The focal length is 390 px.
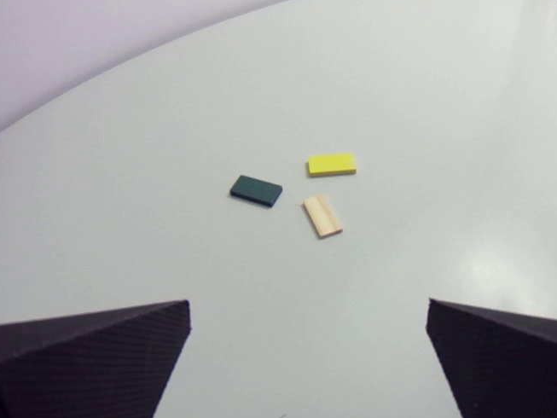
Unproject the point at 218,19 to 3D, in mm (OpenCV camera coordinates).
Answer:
(-109, -332, 619)

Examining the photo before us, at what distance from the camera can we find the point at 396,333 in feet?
0.799

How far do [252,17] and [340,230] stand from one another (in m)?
0.464

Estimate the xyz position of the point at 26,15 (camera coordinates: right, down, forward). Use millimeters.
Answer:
(-377, -282, 430)

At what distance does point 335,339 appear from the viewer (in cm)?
24.7

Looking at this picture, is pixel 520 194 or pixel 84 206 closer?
pixel 520 194

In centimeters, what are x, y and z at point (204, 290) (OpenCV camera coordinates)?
(-5.6, 6.1, 28.3)

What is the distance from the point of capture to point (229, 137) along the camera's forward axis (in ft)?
1.291

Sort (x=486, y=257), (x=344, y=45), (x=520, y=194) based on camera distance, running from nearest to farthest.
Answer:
(x=486, y=257) < (x=520, y=194) < (x=344, y=45)

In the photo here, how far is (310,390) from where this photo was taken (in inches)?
8.95

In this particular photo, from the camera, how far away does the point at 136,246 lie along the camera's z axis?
0.317m

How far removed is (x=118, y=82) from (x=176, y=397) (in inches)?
17.77

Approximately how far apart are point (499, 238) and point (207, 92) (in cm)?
36.2

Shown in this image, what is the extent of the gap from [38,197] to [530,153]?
53.1cm

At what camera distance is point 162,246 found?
31.5 cm

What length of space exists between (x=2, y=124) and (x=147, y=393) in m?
0.619

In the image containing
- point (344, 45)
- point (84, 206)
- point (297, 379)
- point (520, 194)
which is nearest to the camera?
point (297, 379)

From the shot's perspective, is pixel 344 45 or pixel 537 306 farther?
pixel 344 45

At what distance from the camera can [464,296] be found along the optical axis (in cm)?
25.3

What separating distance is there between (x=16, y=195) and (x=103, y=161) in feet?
0.406

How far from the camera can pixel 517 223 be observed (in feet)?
0.935

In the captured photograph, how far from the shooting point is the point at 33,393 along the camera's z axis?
0.045 metres

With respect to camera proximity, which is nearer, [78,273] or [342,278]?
[342,278]
